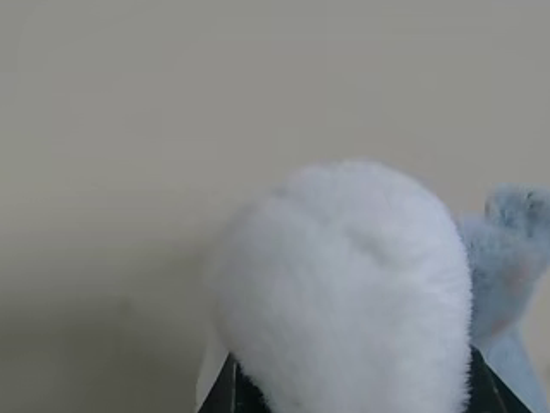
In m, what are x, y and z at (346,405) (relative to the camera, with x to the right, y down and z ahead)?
(0.007, 0.019, 0.063)

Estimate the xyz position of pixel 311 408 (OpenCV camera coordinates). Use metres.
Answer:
(0.004, 0.019, 0.063)

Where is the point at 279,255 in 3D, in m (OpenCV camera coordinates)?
(0.000, 0.005, 0.074)

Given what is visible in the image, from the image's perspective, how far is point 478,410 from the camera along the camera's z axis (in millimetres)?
66

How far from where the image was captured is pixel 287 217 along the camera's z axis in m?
0.078

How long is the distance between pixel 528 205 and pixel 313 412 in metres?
0.052

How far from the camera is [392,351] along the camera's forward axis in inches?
2.56

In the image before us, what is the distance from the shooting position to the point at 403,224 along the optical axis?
0.075 meters

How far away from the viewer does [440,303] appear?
2.75 inches

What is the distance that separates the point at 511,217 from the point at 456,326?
30 mm

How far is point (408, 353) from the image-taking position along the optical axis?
0.213 feet

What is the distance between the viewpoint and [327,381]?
6.4 centimetres

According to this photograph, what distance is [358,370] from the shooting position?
0.064 meters

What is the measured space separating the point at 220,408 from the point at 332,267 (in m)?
0.019

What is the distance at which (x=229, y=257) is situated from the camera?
0.257 feet
